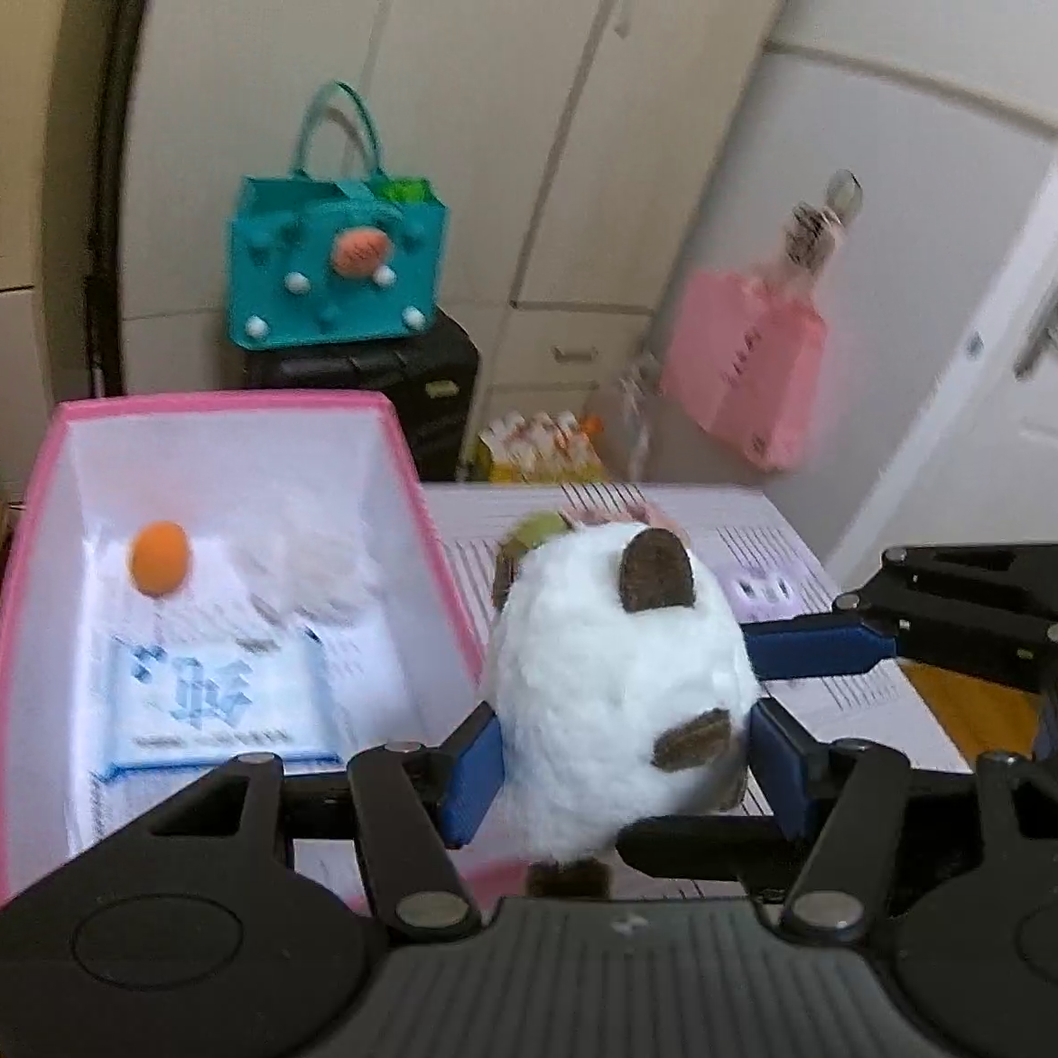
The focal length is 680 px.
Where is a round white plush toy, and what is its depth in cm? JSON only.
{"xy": [620, 686], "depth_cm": 12.7}
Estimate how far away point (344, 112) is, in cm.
73.1
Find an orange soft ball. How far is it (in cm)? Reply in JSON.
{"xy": [159, 560], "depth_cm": 31.4}
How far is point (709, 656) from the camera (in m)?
0.134
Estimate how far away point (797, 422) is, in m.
1.023
